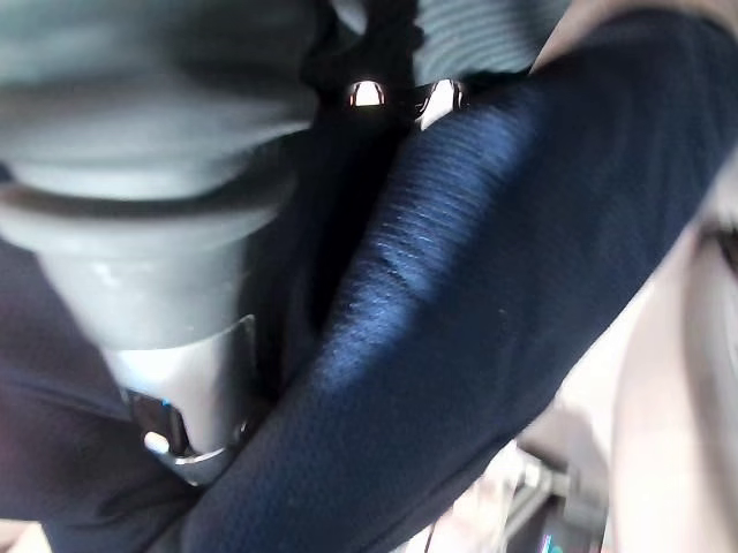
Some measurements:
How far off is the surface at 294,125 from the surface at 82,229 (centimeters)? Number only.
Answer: 4
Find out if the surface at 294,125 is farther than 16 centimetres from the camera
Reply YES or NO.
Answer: NO.
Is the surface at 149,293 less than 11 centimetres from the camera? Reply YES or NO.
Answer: YES.
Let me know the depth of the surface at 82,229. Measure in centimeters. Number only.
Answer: 6
